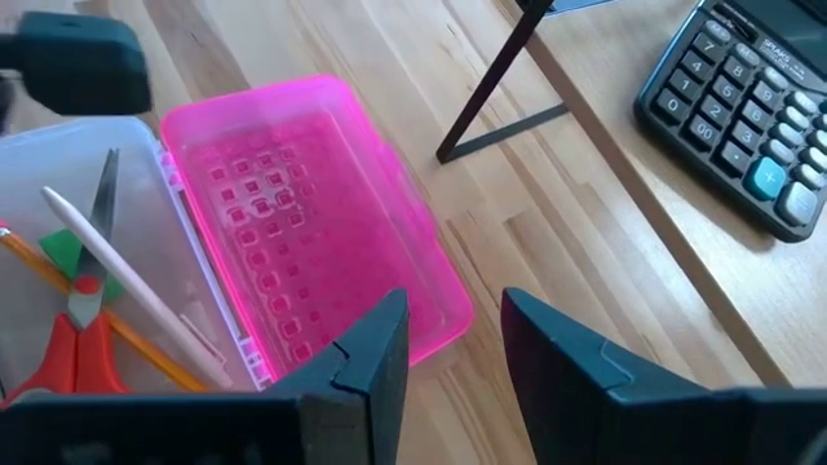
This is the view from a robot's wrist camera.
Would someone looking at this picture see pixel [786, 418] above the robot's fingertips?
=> No.
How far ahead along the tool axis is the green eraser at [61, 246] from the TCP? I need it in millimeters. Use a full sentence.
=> Projected onto the approach axis, the distance from the fingertips to the green eraser at [61, 246] comes to 124 mm.
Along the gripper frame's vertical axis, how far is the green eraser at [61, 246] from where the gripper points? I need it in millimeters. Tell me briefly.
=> Move the gripper 34 mm down.
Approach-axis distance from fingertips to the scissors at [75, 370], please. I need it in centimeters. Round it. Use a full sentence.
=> Along the gripper's pointing direction, the scissors at [75, 370] lies ahead of the fingertips by 8 cm.
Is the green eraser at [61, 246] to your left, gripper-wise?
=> Yes
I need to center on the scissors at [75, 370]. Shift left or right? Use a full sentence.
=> For alignment with the scissors at [75, 370], the direction of travel is left.
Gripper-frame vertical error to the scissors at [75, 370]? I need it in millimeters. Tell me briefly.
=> The gripper should go 88 mm down.
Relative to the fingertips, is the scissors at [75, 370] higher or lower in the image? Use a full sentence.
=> The scissors at [75, 370] is lower in the image.
